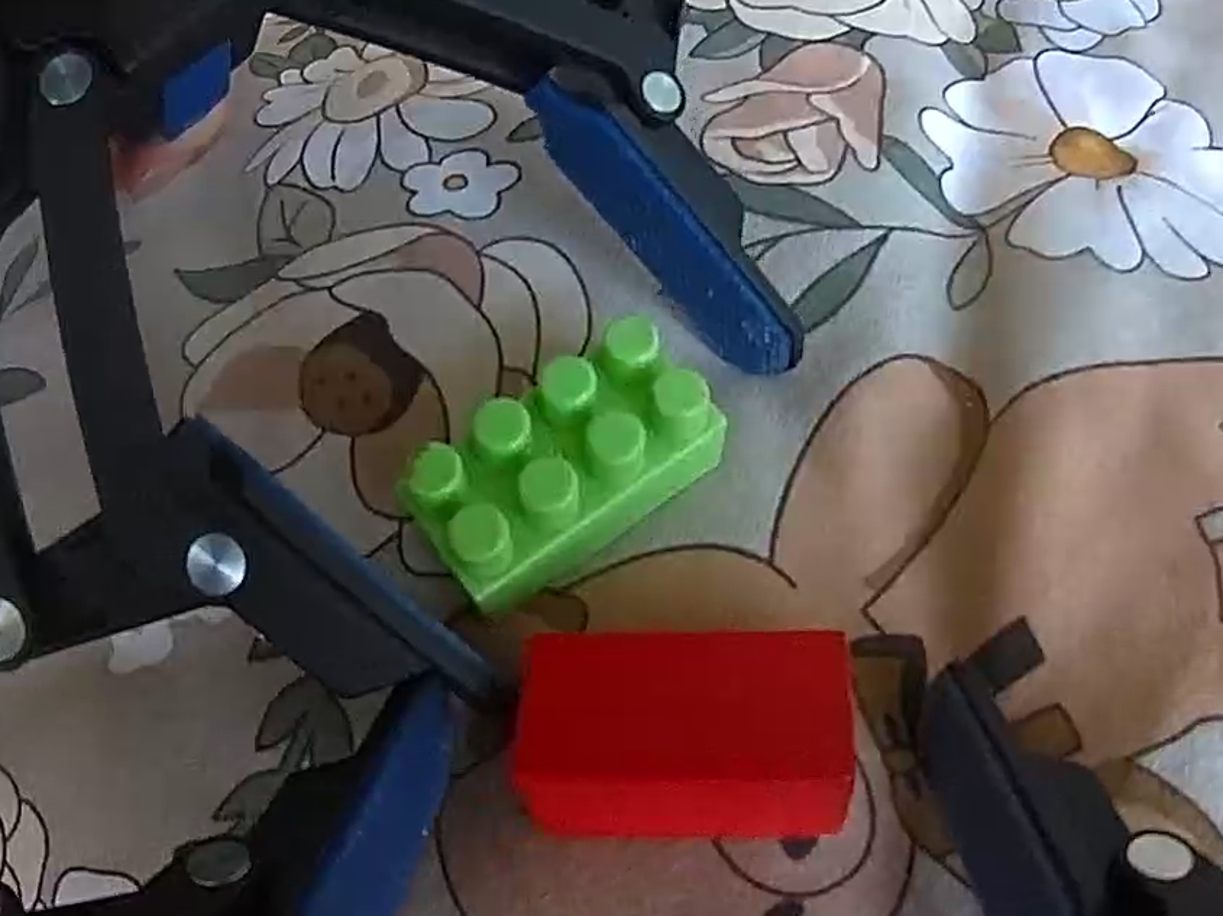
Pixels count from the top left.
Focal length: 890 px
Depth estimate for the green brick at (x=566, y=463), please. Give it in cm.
11.1 centimeters.
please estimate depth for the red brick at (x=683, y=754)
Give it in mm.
95 millimeters.
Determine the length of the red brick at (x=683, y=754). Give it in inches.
1.5 inches.
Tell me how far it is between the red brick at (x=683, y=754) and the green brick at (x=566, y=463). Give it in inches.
1.5 inches.
